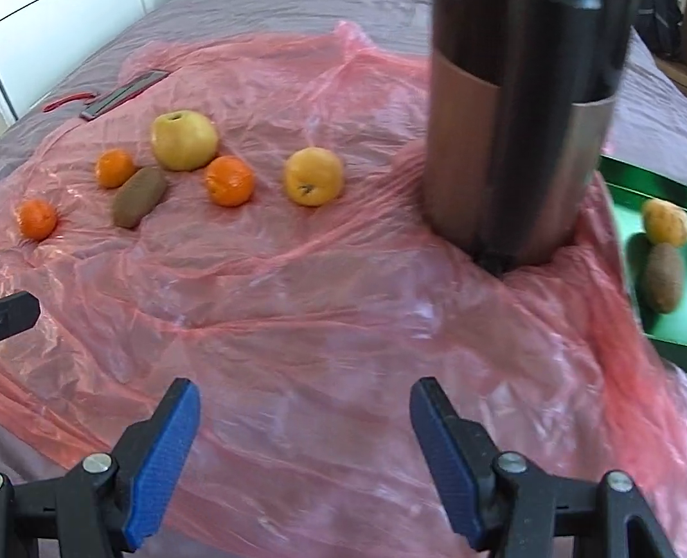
Check whether the distance from the camera to the apple at (183, 140) exceeds 490mm. Answer yes or no. It may not be in the frame, in which case answer "missing".
No.
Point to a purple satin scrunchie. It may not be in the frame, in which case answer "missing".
missing
